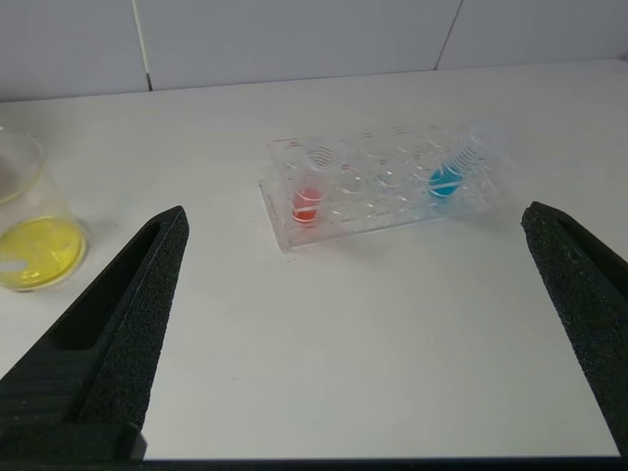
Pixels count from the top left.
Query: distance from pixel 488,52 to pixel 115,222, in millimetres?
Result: A string stretched from pixel 488,52 to pixel 115,222 would measure 571 millimetres.
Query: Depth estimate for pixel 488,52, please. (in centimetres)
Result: The camera is separated from pixel 488,52 by 62.7 centimetres.
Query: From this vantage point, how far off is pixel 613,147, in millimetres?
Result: The estimated depth of pixel 613,147 from the camera is 578 millimetres.
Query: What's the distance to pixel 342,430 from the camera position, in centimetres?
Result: Seen from the camera, pixel 342,430 lies at a depth of 31.8 centimetres.
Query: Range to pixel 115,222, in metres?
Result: Pixel 115,222 appears at a camera distance of 0.401 metres.
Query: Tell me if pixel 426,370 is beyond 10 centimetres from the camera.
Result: yes
